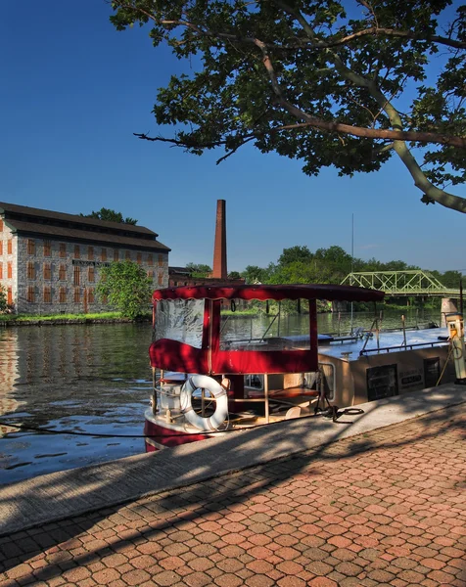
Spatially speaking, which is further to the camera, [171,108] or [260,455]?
[171,108]

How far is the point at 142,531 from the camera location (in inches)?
214

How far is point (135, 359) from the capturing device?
3225 cm

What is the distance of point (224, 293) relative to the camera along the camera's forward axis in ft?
37.1

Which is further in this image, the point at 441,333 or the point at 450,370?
the point at 441,333

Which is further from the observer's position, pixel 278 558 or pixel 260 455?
pixel 260 455

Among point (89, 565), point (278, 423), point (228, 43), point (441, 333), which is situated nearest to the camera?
point (89, 565)

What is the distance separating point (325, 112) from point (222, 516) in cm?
1189

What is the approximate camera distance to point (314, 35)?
11.2 meters

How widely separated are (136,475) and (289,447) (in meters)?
2.64

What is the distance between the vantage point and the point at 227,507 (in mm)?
6125

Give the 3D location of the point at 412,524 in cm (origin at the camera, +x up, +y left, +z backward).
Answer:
(-260, -202, -565)

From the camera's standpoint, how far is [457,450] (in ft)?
27.5

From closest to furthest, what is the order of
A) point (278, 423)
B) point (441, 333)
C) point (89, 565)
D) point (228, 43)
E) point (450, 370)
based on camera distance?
point (89, 565), point (278, 423), point (228, 43), point (450, 370), point (441, 333)

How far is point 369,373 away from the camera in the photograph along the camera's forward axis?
43.5 ft

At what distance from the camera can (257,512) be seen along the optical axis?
596 cm

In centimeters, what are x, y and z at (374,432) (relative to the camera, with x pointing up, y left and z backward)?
(-265, -269, -955)

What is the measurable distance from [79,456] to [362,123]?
38.8 ft

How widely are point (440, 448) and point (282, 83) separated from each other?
986 centimetres

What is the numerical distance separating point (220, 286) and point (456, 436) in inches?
226

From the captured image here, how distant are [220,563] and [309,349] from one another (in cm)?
731

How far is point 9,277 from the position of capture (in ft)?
238

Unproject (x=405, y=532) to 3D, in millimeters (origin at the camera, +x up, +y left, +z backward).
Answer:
(-2599, -1876, -5457)
